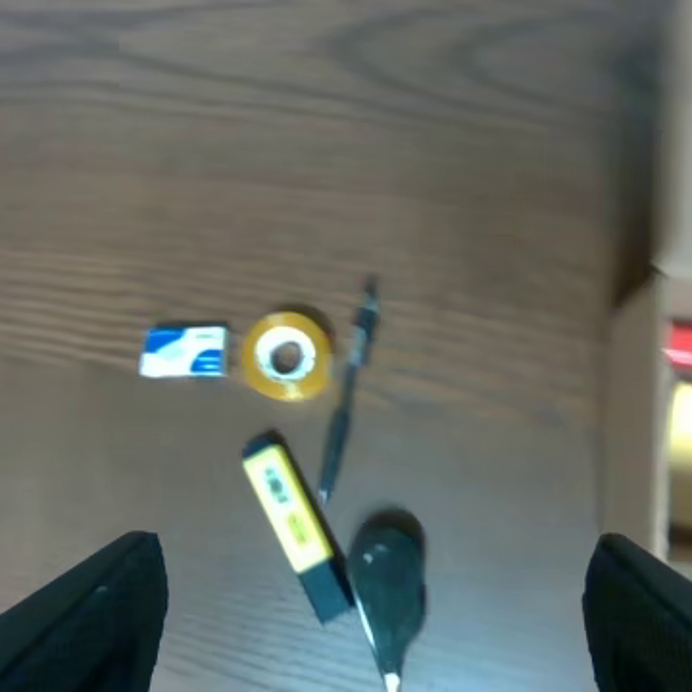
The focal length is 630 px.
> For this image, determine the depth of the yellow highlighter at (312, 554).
approximately 14.7in
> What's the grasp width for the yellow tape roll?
approximately 2.2in
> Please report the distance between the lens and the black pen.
approximately 15.9in
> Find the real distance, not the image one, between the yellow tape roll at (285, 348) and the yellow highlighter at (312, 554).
approximately 5.1in
